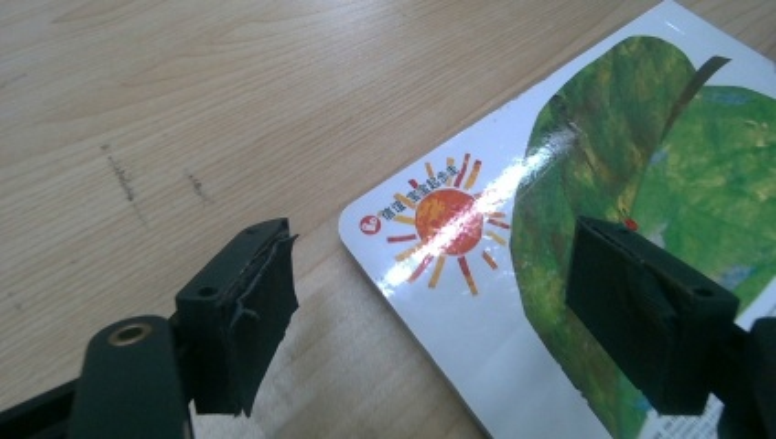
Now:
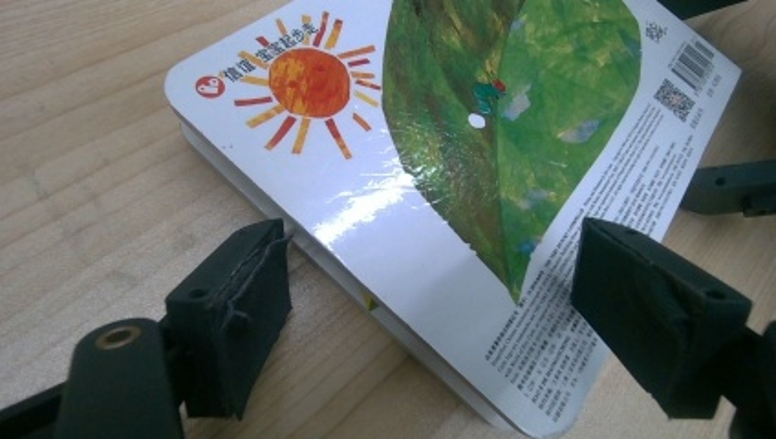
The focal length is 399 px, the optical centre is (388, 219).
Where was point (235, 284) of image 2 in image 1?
on the gripper
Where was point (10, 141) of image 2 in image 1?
hidden
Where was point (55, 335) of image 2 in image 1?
out of view
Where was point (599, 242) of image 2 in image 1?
on the gripper
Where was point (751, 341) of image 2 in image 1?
on the gripper
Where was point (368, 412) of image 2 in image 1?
out of view
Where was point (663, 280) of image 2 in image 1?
on the gripper
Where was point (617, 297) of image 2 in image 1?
on the gripper
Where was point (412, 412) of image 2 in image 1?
out of view
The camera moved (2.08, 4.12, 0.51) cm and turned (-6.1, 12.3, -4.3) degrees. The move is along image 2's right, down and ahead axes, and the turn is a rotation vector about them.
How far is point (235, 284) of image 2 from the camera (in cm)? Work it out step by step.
In image 1: it moves with the camera, so can't triangulate
Depth by eye ≈ 6.8 cm
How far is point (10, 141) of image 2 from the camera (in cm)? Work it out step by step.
In image 1: hidden, so can't triangulate
Depth by eye ≈ 10.4 cm
